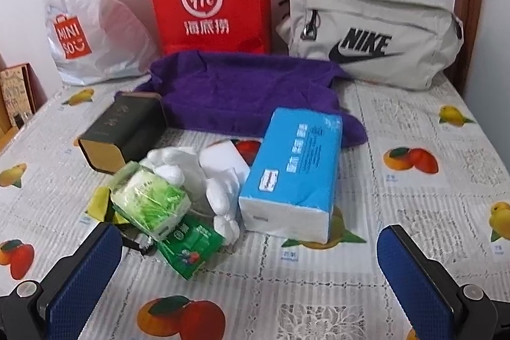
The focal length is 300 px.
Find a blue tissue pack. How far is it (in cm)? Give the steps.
Location: (288, 191)
Endpoints: (251, 167), (335, 180)
Apparent span = √((335 - 251)² + (180 - 167)²) = 85 px
Physical span ≈ 8.6 cm
Depth = focal length · physical span / apparent span = 300 · 8.6 / 85 = 30.4 cm
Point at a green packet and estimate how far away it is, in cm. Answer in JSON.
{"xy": [192, 242], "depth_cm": 27.6}
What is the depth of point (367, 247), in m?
0.281
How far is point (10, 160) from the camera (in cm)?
42.9
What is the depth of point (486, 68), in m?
0.534
